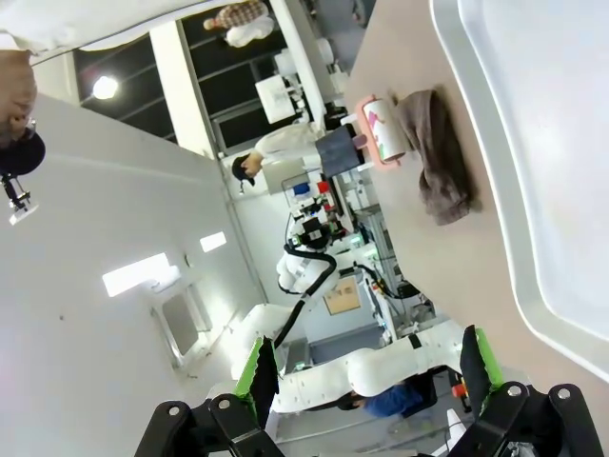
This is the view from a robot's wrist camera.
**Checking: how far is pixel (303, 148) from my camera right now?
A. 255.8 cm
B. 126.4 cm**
A

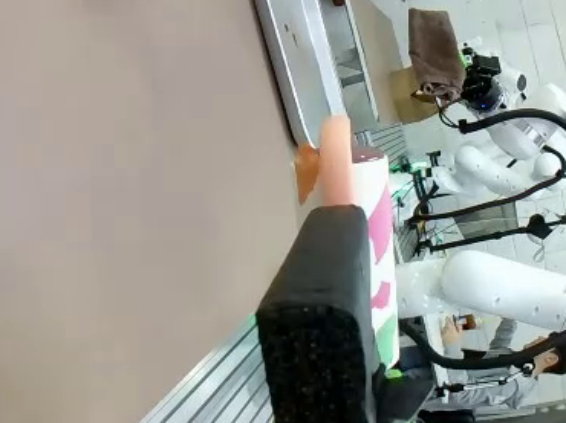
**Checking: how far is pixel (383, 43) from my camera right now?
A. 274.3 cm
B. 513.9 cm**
A

